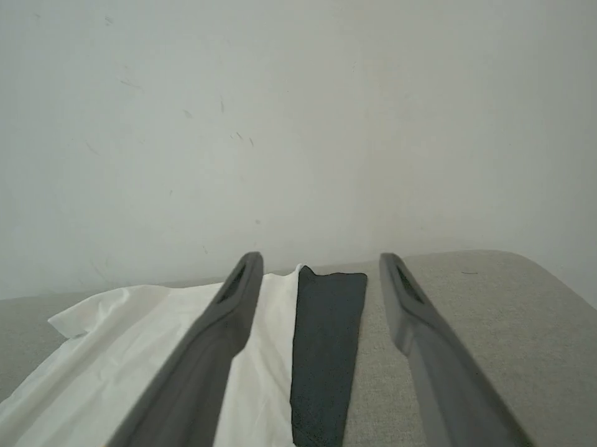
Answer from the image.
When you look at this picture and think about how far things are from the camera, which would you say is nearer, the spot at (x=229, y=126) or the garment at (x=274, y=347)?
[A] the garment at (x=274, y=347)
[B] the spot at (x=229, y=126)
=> A
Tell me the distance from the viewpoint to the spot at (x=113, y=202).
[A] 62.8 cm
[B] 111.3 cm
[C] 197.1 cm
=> A
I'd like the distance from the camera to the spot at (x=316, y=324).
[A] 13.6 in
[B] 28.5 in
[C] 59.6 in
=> A
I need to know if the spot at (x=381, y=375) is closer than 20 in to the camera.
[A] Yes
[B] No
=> A
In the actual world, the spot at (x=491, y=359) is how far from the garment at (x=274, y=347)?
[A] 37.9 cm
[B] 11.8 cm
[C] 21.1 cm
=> C
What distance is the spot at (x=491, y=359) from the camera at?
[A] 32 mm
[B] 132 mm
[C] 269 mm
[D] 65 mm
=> C
